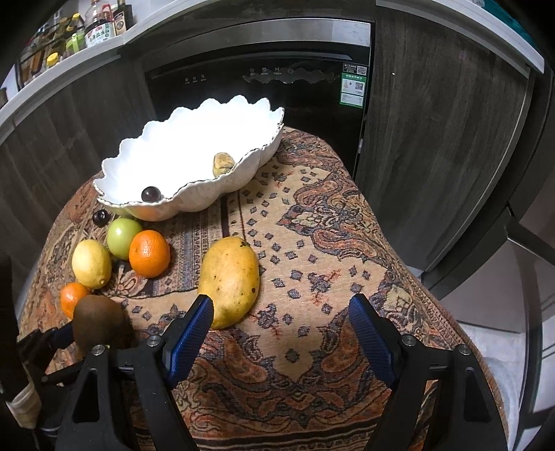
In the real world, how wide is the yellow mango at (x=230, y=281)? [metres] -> Around 0.051 metres across.
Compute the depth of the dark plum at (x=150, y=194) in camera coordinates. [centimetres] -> Around 23.5 centimetres.
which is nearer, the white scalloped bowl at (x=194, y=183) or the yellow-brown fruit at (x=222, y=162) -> Going with the white scalloped bowl.
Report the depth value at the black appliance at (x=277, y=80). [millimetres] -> It's about 339 millimetres away.
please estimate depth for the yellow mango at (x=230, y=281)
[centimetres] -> The yellow mango at (x=230, y=281) sits about 15.2 centimetres away.
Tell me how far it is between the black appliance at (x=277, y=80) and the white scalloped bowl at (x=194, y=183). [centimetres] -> About 32.5 centimetres apart.
